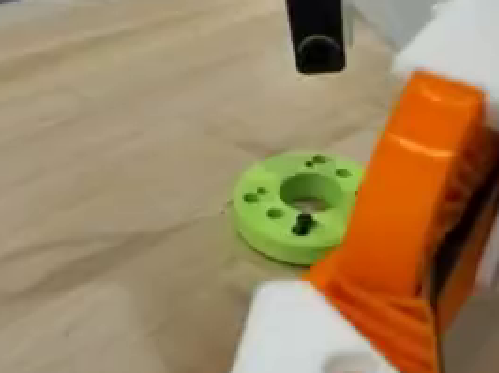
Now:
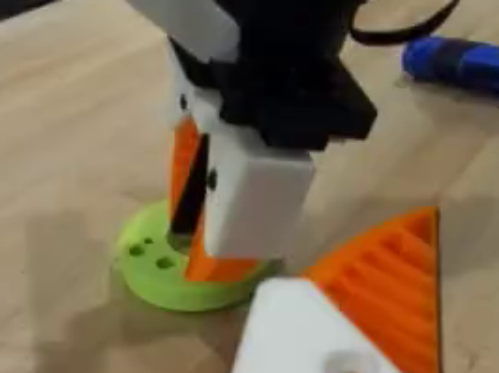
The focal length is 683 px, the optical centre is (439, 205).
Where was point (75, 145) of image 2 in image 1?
[202, 93]
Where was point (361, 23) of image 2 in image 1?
hidden
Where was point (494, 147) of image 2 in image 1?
out of view
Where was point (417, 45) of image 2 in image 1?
out of view
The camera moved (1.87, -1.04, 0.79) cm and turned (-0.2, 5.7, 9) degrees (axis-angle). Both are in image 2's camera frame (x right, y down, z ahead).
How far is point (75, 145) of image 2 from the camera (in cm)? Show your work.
In image 1: (202, 93)
Lens distortion: small
With the camera's turn undone = (202, 93) rotated by (0.2, -5.7, -9) degrees = (107, 131)
Disparity in x = 107 − 75 = 32 px
Pixels from centre = 107 − 439 = -332 px
Depth = (focal length × move right − pixels from centre × move ahead) ÷ disparity = (683 × 1.87 − (-332) × 0.79) ÷ 32 = (1277.21 − (-262.28)) ÷ 32 = 1539.49 ÷ 32 = 48.1 cm
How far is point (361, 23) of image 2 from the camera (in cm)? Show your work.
In image 1: hidden, so can't triangulate
Depth ≈ 69.9 cm
